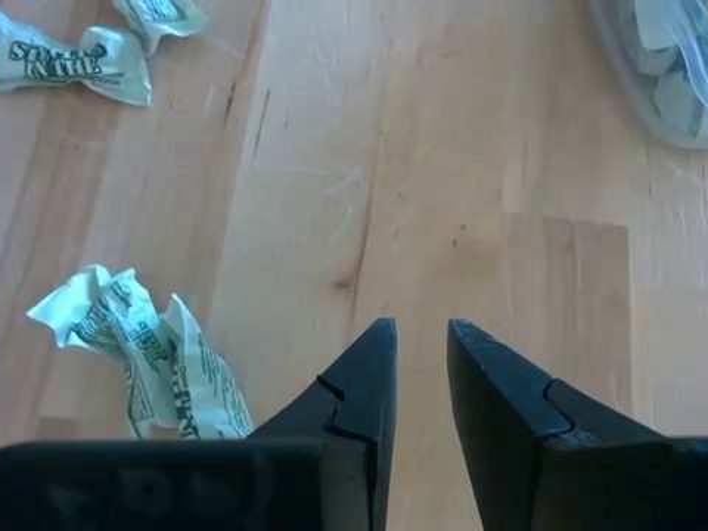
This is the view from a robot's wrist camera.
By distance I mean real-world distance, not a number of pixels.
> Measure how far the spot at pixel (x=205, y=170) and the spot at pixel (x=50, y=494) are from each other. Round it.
Straight line: 14 cm.
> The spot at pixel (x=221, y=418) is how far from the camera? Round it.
Approximately 13 cm.
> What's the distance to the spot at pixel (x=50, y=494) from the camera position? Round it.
It's roughly 4 cm from the lens.
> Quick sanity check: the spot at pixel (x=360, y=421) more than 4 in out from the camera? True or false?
false
